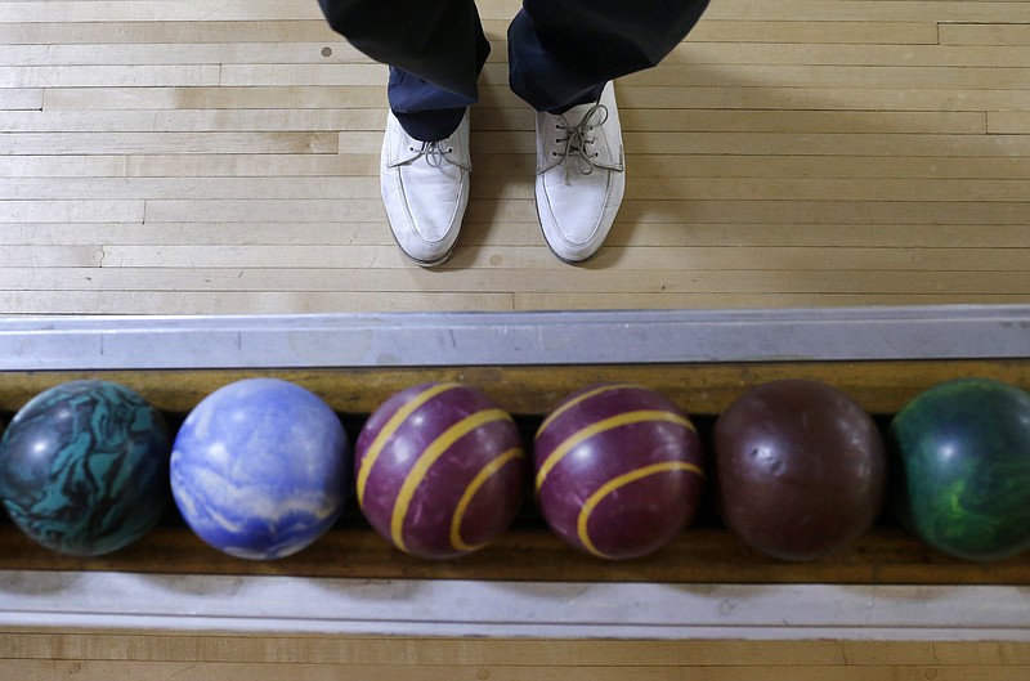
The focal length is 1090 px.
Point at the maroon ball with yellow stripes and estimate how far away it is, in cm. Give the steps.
Position in the image: (439, 470)
Edges: (430, 384), (449, 556)
Apparent size = √((449 - 430)² + (556 - 384)²) = 173 px
True size ≈ 12.4 cm
Distance from the camera = focal length × true size / apparent size = 1090 × 12.4 / 173 = 78.1 cm
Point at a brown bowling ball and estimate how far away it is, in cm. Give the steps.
Position in the image: (798, 469)
Edges: (766, 384), (829, 552)
Apparent size = √((829 - 766)² + (552 - 384)²) = 179 px
True size ≈ 12.7 cm
Distance from the camera = focal length × true size / apparent size = 1090 × 12.7 / 179 = 77.3 cm
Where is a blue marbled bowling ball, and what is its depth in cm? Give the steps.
Position in the image: (260, 469)
Edges: (206, 541), (314, 394)
Apparent size = √((314 - 206)² + (541 - 394)²) = 182 px
True size ≈ 13.2 cm
Distance from the camera = focal length × true size / apparent size = 1090 × 13.2 / 182 = 79.1 cm
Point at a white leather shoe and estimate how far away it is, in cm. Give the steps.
Position in the image: (580, 177)
Edges: (571, 261), (605, 85)
Apparent size = √((605 - 571)² + (261 - 85)²) = 179 px
True size ≈ 18.9 cm
Distance from the camera = focal length × true size / apparent size = 1090 × 18.9 / 179 = 115.1 cm
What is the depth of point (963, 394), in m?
0.789
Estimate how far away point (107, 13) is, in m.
1.258
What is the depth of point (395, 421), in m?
0.787
